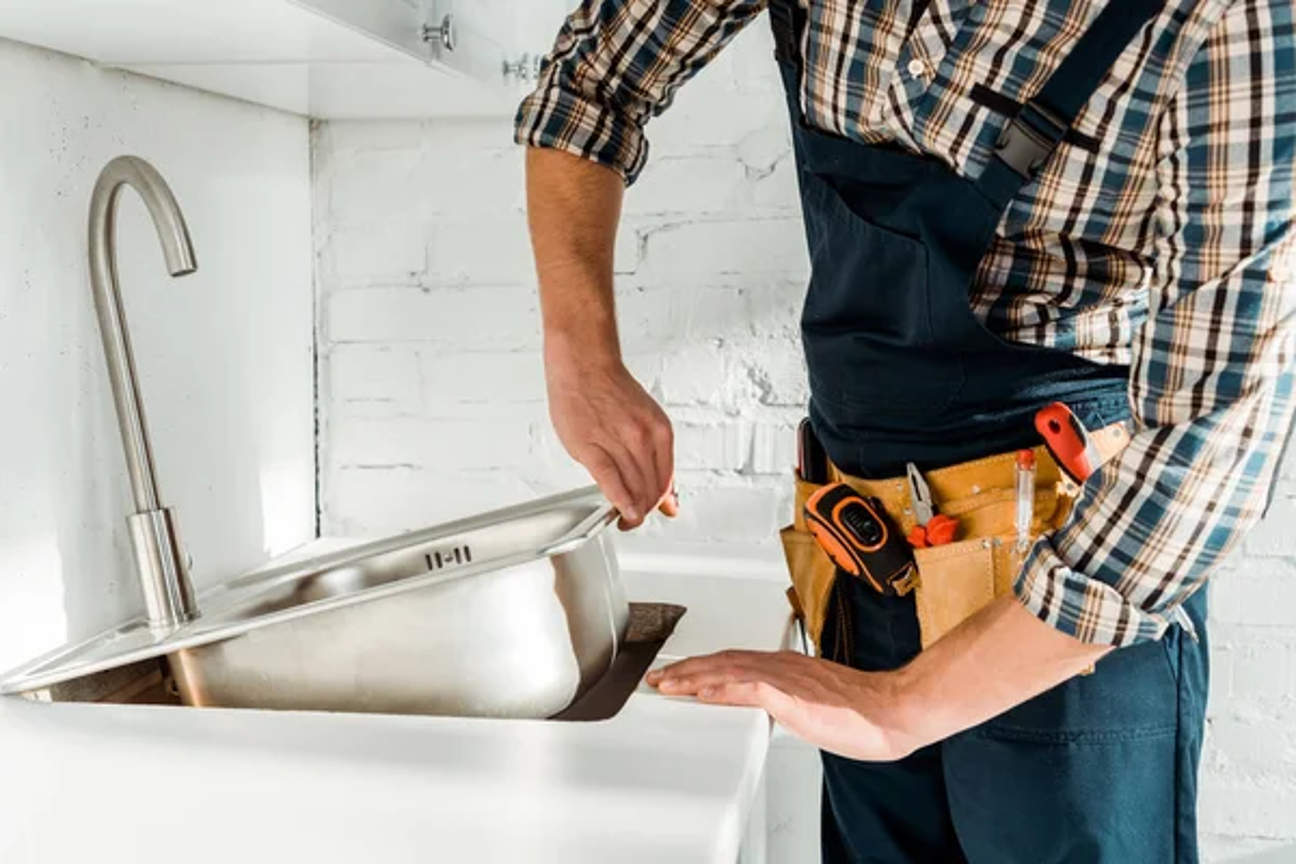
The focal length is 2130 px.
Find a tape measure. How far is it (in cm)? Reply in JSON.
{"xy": [860, 538], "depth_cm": 161.5}
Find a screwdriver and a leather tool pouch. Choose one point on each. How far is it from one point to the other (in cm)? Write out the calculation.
Screwdriver: pixel (1024, 500), depth ≈ 153.6 cm
Leather tool pouch: pixel (957, 560), depth ≈ 156.5 cm
Difference in the image plane ≈ 6.3 cm
Depth difference = 156.5 - 153.6 = 2.9 cm
Straight-line distance = √(difference in the image plane² + depth difference²) = √(6.3² + 2.9²) = 6.9 cm
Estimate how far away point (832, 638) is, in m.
1.728
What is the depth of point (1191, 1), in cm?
136.9
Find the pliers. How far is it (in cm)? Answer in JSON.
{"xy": [927, 515], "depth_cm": 159.3}
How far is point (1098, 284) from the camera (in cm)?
152.2
